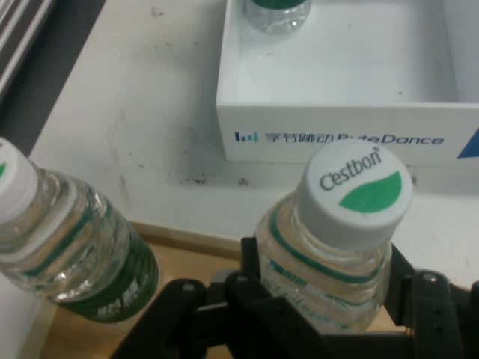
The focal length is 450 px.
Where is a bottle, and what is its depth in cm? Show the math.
Position in the image: (70, 250)
Edge pixels: (35, 293), (91, 188)
Size in the image = √((91 - 35)² + (293 - 188)²) = 119 px
Physical size ≈ 5.4 cm
Distance = focal length × physical size / size in the image = 450 × 5.4 / 119 = 20.4 cm
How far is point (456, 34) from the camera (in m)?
0.393
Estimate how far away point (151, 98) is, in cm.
41.4
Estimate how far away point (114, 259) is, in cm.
23.0
